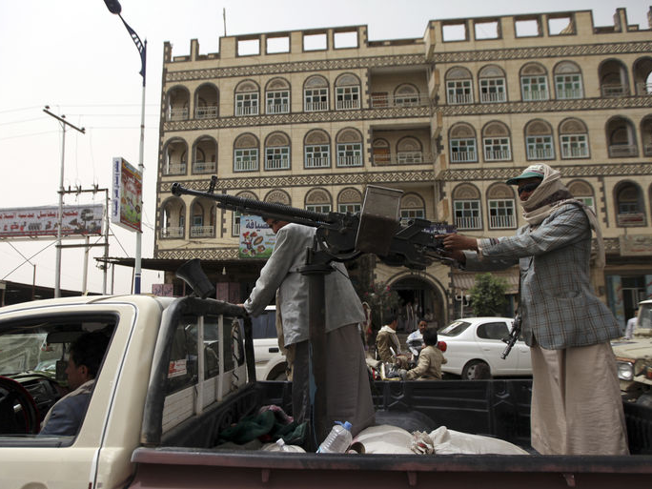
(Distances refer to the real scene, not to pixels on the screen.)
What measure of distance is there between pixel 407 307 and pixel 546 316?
76.1ft

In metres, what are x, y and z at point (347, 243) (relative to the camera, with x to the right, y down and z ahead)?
(0.11, -0.01, 2.31)

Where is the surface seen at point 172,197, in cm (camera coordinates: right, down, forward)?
(-934, -283, 2577)

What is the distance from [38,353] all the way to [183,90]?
2597cm

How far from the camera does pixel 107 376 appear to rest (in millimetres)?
1574

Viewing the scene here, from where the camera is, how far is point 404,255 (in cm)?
245

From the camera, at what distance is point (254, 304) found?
2458 millimetres

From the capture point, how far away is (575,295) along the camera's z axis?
2277mm

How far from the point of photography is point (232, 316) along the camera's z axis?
2.59 meters

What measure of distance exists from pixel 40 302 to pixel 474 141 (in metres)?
25.2

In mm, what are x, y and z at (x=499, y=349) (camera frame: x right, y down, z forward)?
(3870, 2351, 9734)

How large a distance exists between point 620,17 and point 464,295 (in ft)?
59.9

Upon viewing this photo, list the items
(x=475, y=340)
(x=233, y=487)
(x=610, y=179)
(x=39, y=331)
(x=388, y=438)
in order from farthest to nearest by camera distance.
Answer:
(x=610, y=179) > (x=475, y=340) > (x=39, y=331) > (x=388, y=438) > (x=233, y=487)

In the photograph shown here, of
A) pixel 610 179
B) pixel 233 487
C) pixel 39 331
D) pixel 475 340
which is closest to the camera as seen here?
pixel 233 487

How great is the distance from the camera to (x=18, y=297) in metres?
30.2

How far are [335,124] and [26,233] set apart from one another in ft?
63.9

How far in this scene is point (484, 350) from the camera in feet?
31.9

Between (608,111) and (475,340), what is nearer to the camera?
(475,340)

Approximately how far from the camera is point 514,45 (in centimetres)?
2490

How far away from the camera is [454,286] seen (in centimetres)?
2324

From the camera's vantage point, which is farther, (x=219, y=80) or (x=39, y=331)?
(x=219, y=80)

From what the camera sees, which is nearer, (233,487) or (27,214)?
(233,487)

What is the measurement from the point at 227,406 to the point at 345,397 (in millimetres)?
646
